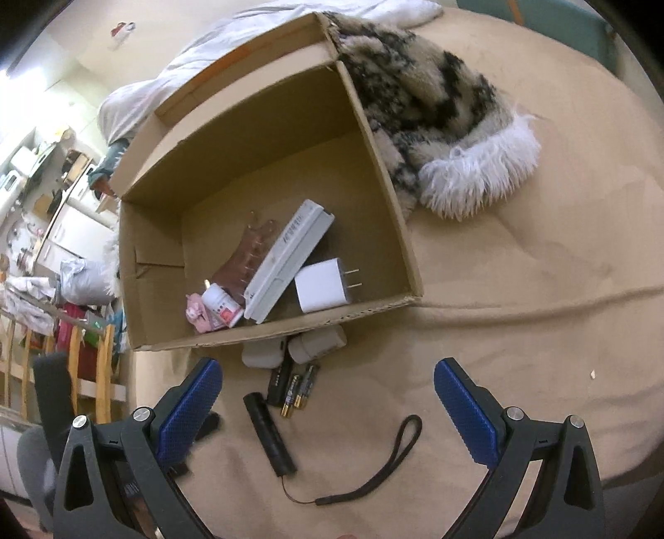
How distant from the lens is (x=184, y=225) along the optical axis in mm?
306

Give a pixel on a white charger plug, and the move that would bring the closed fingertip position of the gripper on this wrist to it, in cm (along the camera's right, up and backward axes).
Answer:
[324, 286], offset (-0.6, 3.7, -8.7)

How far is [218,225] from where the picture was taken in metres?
0.284

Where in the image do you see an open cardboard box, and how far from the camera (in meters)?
[332,166], 0.238 meters

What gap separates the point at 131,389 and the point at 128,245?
136.5cm

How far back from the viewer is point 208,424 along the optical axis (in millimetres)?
234

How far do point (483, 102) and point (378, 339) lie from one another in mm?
254

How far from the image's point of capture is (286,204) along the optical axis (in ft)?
0.831

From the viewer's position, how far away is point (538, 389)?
136 mm

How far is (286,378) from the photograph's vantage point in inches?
8.76

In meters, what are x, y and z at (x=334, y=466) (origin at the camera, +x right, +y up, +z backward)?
(0.004, -0.150, -0.177)

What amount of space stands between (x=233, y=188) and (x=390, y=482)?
0.342m

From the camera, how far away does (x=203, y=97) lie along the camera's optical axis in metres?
0.264

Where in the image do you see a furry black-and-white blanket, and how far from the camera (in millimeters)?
(436,120), 220 millimeters

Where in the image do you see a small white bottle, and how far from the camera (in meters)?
(222, 307), 0.248 meters

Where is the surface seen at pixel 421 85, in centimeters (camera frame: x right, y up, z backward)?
(9.1, 20.3, -18.3)

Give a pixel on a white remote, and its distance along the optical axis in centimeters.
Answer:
(291,257), 21.2 centimeters

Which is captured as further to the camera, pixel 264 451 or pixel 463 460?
pixel 264 451

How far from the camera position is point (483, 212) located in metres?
0.205

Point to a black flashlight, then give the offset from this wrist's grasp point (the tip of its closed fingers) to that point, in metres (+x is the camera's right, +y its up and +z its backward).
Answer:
[270,433], offset (-0.055, -0.096, -0.071)

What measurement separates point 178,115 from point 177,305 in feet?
0.972

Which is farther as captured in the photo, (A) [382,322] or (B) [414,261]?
(A) [382,322]

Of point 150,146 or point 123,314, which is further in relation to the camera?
point 123,314
